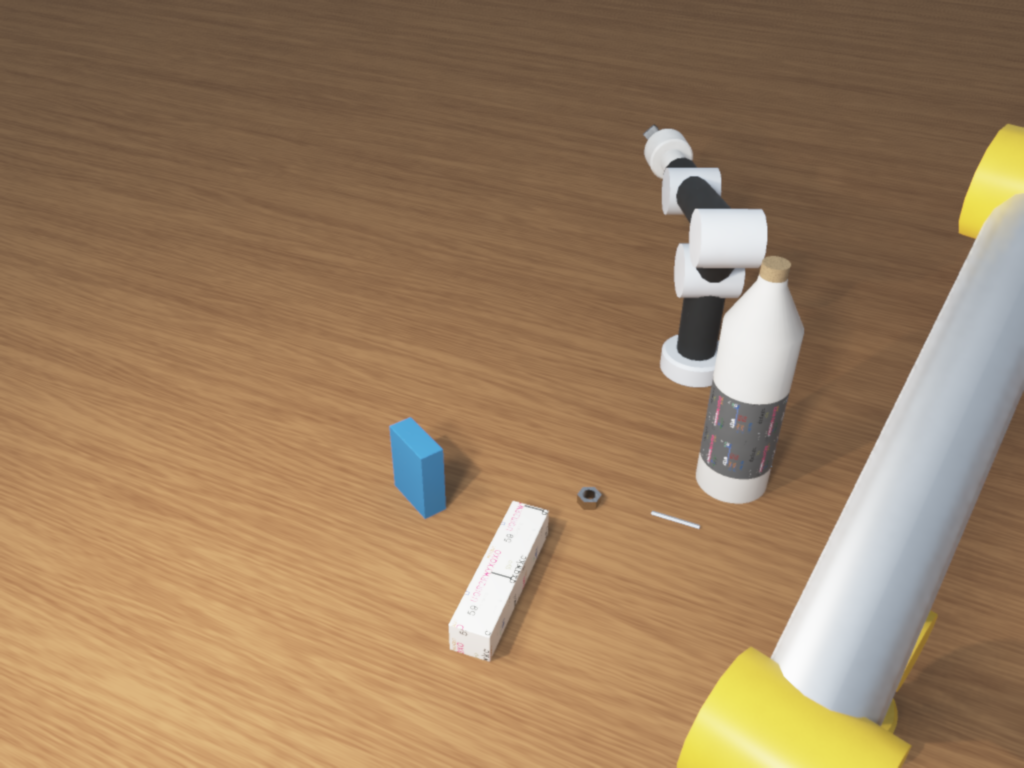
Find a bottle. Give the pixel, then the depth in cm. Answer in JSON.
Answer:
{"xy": [750, 387], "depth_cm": 101.4}

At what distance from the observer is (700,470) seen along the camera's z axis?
113.3 centimetres

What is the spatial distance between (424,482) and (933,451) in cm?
66.5

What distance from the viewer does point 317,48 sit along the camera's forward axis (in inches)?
99.92

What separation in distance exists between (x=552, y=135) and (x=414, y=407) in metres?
1.012

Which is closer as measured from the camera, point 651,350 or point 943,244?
point 651,350

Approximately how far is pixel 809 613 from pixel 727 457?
25.01 inches

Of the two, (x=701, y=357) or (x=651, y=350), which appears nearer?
(x=701, y=357)

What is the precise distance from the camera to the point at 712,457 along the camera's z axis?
1099mm

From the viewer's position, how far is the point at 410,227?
1.690 meters

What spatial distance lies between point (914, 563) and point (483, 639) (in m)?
0.538

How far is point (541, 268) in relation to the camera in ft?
5.163

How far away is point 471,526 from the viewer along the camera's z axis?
1.083 meters

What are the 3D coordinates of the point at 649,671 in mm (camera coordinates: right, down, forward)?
(139, 291, 924)

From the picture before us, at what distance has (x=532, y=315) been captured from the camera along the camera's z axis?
1.454 meters

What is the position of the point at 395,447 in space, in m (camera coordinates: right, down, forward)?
(-0.139, 0.076, 1.087)

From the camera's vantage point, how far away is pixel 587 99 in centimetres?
223.8

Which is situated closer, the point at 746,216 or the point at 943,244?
the point at 746,216
